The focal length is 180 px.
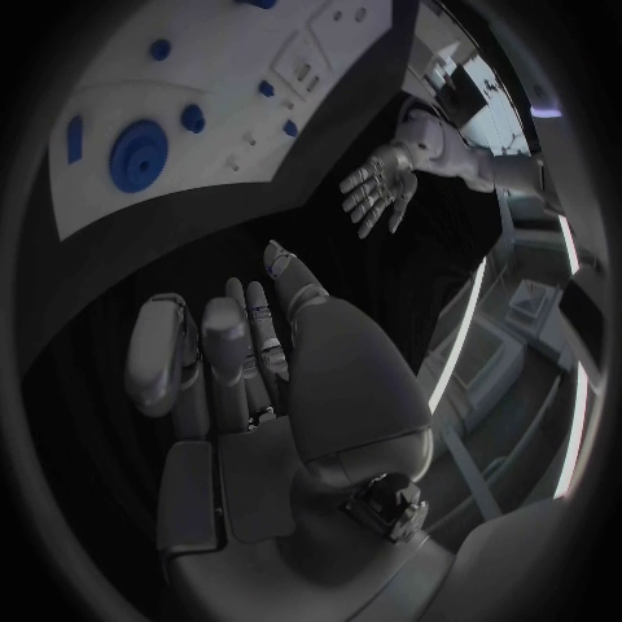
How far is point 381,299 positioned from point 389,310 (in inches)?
2.92

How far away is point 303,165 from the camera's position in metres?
0.43

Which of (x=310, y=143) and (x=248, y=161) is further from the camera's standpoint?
(x=310, y=143)

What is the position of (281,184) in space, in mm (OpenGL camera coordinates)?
(-67, 273, -424)

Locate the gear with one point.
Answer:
(138,154)

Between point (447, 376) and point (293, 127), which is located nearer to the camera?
point (293, 127)

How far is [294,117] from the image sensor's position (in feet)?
0.78

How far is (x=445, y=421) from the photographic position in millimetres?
1409

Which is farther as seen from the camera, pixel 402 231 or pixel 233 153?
pixel 402 231

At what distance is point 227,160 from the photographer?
0.21 metres

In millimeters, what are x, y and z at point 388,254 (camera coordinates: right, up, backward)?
(475, 260, -933)

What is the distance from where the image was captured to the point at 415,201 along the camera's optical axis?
903 millimetres

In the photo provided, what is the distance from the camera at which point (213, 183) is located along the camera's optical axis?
0.718 feet

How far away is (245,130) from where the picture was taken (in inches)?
7.41

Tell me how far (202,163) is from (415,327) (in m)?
1.22

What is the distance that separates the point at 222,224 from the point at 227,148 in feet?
0.54

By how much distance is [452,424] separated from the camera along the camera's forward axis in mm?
1334

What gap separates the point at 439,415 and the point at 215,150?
2.37m
